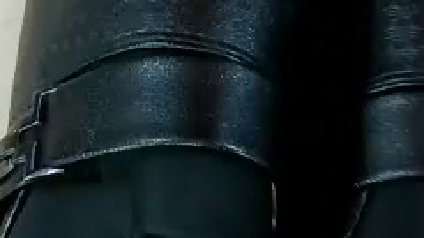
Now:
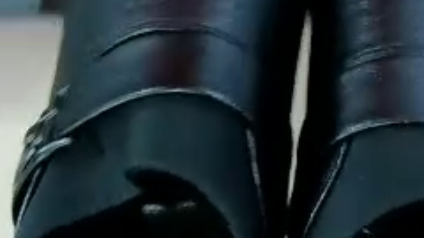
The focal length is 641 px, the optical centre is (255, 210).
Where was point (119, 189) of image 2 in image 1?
moved
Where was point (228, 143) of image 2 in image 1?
moved
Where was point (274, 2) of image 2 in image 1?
moved
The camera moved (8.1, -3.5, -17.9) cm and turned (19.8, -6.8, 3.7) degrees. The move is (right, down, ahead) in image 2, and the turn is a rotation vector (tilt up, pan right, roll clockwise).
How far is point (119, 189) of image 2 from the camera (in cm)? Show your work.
In image 1: it moved, so can't triangulate
Estimated depth ≈ 13.3 cm
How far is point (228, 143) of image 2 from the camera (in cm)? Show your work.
In image 1: it moved, so can't triangulate
Estimated depth ≈ 13.8 cm
